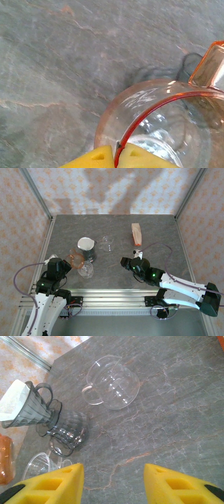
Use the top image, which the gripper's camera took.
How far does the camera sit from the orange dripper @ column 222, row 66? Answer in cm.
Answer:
10.5
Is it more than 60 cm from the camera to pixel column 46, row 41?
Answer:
No
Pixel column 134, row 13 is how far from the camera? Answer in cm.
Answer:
34.4
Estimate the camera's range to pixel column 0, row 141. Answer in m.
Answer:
0.214
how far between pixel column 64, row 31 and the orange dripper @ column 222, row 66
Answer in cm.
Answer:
21.8
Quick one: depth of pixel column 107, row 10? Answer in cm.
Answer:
31.6
